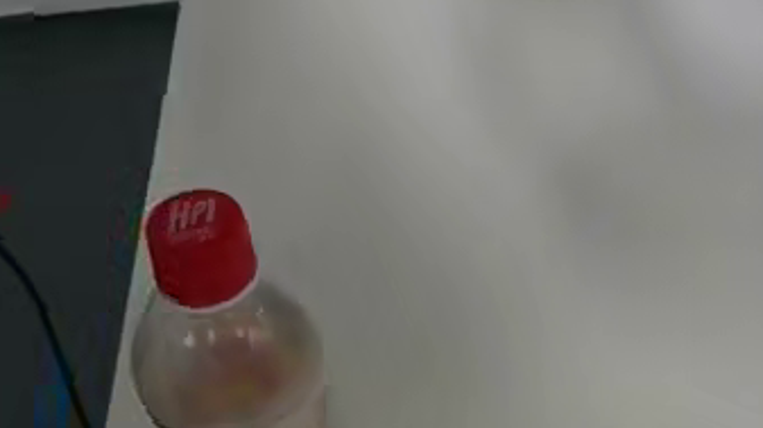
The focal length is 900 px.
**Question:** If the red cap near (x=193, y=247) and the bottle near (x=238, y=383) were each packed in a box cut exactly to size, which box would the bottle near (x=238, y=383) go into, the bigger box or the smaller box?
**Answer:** The bigger box

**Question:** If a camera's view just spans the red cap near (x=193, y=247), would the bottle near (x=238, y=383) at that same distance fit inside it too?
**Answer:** No

